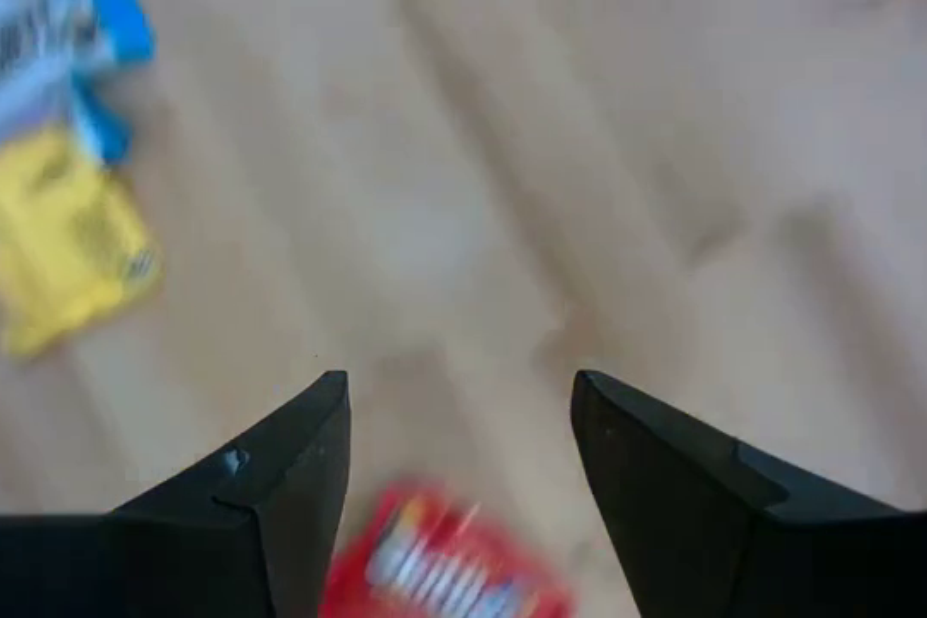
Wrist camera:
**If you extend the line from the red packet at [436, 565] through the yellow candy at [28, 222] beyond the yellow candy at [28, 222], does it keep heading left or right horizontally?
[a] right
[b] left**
b

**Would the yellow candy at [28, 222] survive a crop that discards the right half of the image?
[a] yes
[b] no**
a

